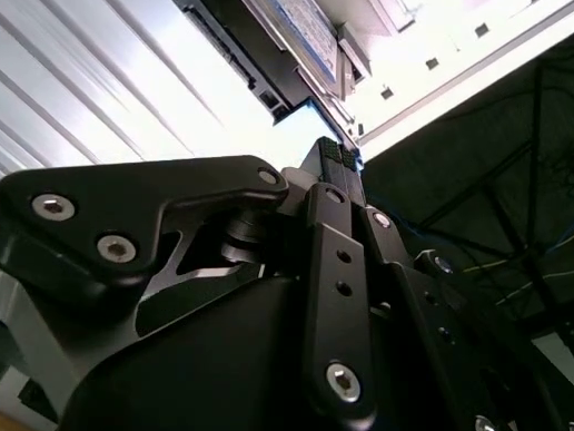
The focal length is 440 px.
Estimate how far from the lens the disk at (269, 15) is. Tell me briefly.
Close to 181 millimeters.
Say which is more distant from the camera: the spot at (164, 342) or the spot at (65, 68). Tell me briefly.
The spot at (65, 68) is farther.
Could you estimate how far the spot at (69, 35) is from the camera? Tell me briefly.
332 millimeters from the camera.
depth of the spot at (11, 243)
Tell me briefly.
70 millimeters, roughly.
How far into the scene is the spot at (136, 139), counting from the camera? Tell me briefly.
I'd say 380 millimeters.
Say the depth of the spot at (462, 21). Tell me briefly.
The camera is 304 millimeters from the spot at (462, 21).
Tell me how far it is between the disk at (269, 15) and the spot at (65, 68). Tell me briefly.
About 240 millimeters, straight-line.
